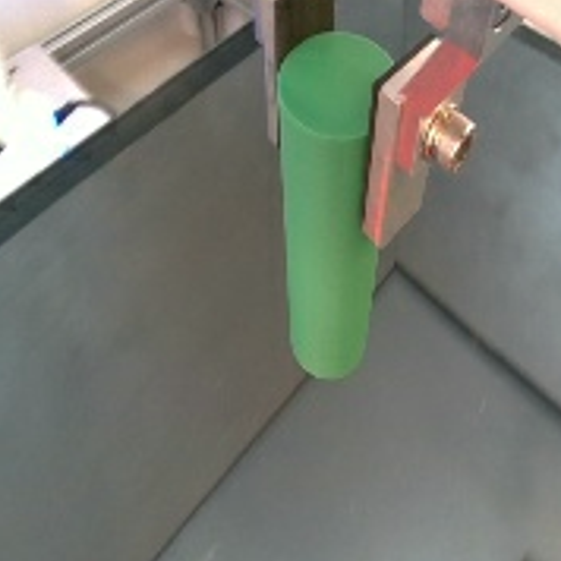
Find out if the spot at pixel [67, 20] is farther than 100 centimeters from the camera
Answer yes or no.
no
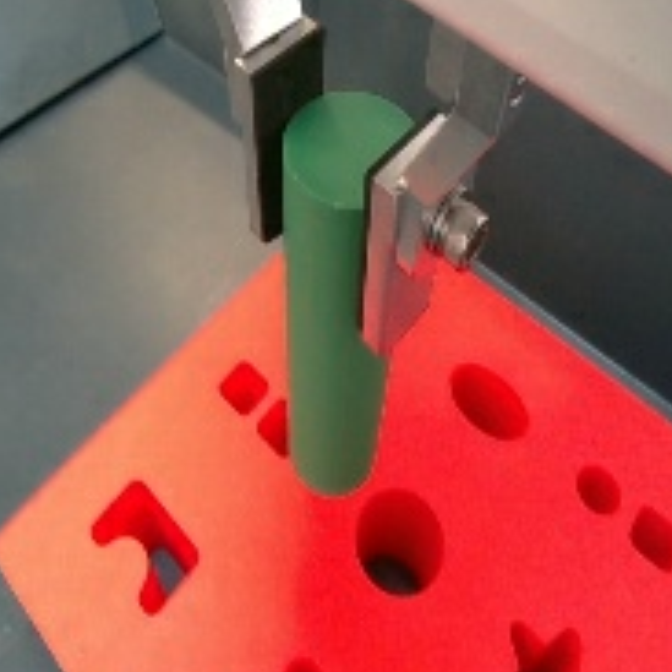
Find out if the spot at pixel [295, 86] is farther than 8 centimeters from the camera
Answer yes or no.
yes
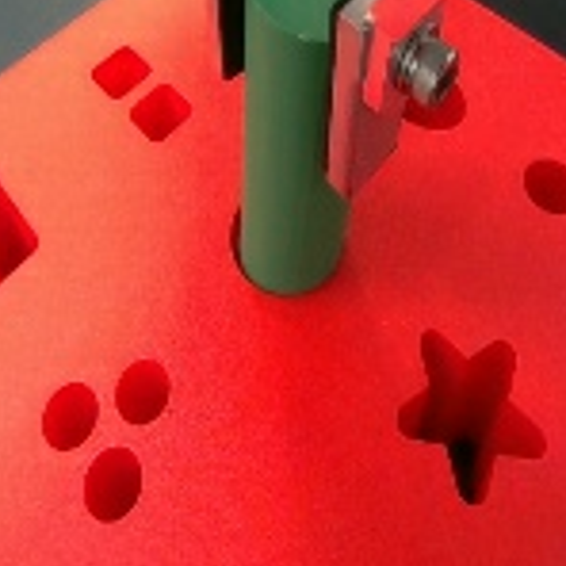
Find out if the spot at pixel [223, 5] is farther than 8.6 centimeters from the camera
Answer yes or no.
yes
